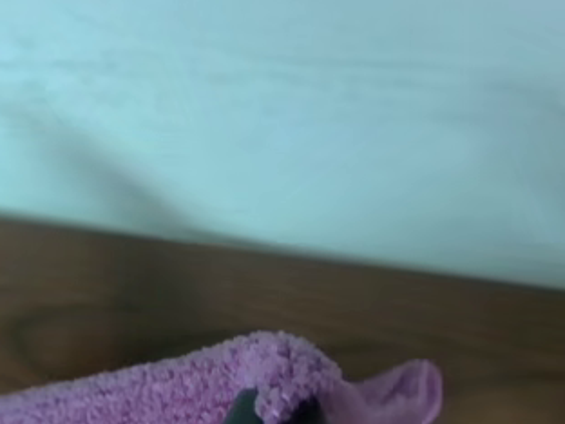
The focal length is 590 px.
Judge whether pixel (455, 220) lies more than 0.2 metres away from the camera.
yes
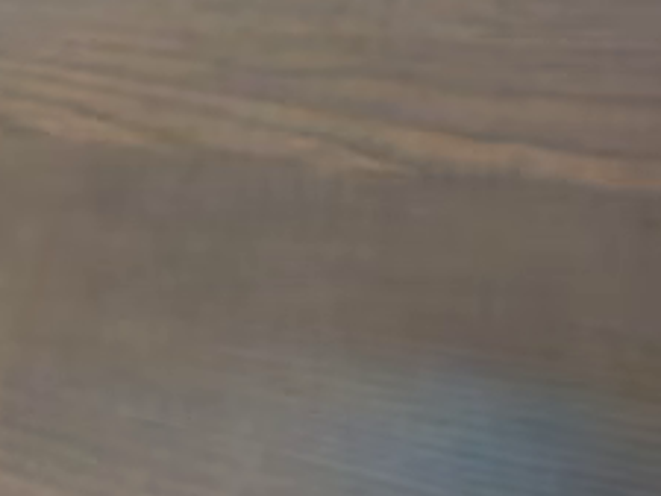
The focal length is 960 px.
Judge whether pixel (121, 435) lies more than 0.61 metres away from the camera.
no
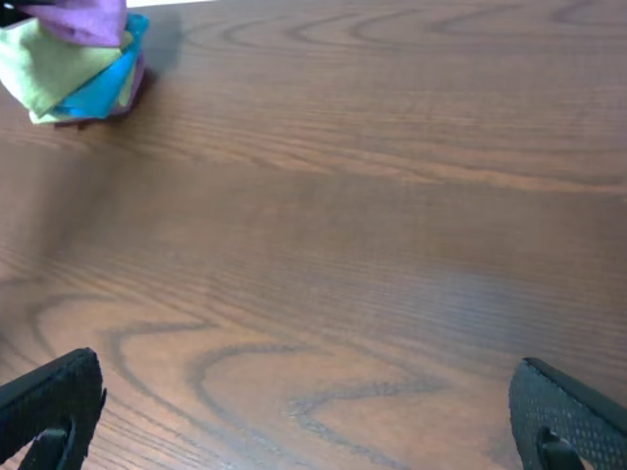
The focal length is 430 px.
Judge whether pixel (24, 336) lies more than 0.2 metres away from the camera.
yes
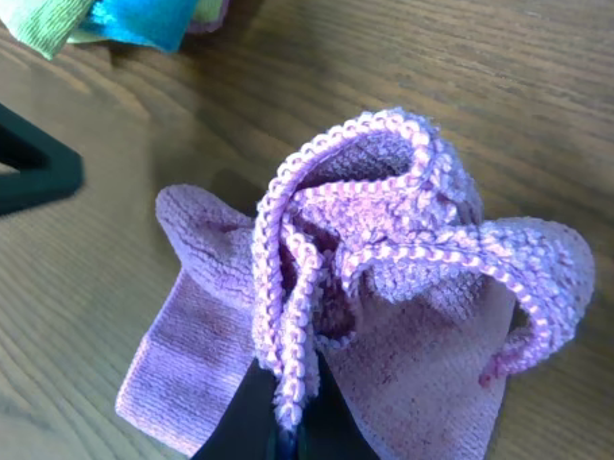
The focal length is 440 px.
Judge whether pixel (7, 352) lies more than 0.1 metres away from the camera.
yes
